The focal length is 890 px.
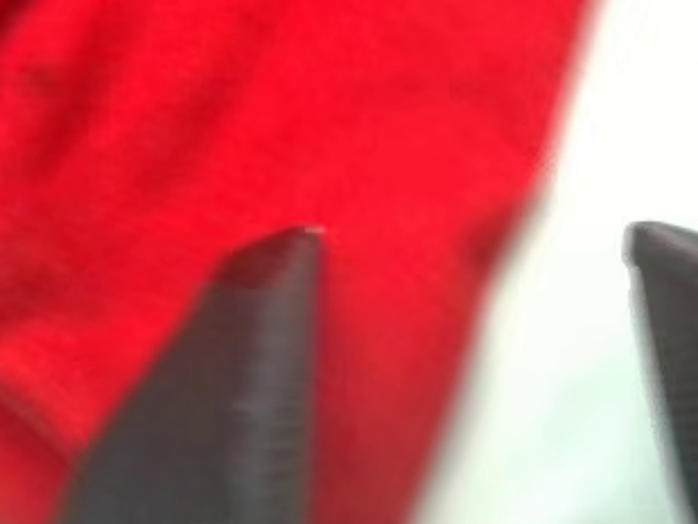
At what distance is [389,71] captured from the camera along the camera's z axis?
0.117 metres

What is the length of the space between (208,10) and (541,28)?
1.82 inches

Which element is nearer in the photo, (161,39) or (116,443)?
(116,443)

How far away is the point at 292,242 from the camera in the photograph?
88 mm

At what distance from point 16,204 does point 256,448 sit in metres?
0.054

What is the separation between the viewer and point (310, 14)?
0.119m

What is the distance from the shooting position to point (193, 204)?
0.360ft

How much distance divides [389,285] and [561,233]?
2.7 cm

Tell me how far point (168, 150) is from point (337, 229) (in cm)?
2.3

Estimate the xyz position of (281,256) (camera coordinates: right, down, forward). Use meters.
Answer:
(-0.006, -0.001, 0.085)

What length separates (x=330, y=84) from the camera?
0.116 meters

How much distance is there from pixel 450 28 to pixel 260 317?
0.203ft

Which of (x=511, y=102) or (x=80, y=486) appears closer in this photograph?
(x=80, y=486)

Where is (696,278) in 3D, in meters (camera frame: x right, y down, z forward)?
(0.031, 0.001, 0.079)

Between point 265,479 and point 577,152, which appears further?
point 577,152

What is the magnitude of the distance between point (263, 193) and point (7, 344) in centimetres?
3.4

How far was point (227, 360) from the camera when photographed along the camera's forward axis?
2.77 inches

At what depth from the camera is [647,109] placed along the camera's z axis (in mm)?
129

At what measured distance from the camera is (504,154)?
11.7 cm

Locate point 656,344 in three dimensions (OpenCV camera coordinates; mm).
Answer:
(33, 9, 94)

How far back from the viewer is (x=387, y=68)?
117 millimetres
